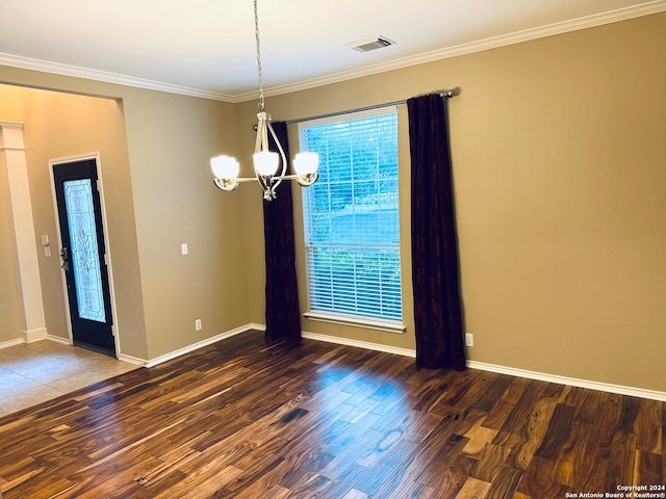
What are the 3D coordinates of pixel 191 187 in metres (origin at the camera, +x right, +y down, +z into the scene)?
(-1.46, -0.64, 4.82)

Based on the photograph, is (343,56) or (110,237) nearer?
(343,56)

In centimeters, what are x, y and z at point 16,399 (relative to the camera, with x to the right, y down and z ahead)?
(-263, 125, 387)

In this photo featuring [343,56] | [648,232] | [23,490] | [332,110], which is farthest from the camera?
[332,110]

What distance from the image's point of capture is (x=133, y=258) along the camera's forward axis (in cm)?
439

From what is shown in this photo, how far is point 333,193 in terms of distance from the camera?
472 centimetres

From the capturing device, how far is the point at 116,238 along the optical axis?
4.52 meters

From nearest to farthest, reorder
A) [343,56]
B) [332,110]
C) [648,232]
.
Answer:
[648,232] → [343,56] → [332,110]

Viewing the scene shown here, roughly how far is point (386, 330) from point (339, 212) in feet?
4.13

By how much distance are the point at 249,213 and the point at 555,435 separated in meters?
3.75

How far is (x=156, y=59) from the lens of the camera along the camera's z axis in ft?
12.1

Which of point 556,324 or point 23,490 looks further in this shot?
point 556,324

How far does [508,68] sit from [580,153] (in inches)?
33.9

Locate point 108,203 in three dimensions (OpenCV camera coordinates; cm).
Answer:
(-217, -45, 451)

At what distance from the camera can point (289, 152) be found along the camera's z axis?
4879 mm

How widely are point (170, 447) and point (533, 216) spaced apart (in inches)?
122

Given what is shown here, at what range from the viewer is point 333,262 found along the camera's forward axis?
15.9 feet

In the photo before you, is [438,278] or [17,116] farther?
[17,116]

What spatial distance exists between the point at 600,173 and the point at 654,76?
69 cm

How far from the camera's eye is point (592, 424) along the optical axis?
302cm

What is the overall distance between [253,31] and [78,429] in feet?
9.98

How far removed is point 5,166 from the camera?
5.17 m

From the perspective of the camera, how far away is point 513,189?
370cm
